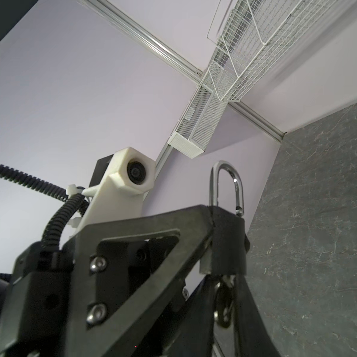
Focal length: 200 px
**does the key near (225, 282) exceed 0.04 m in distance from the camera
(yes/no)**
Yes.

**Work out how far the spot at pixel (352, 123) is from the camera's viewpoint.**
Roughly 0.427 m.

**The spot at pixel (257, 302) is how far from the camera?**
Roughly 0.494 m.

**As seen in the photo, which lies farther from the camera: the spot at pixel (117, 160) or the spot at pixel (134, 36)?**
The spot at pixel (134, 36).

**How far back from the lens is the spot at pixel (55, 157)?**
Roughly 0.703 m.

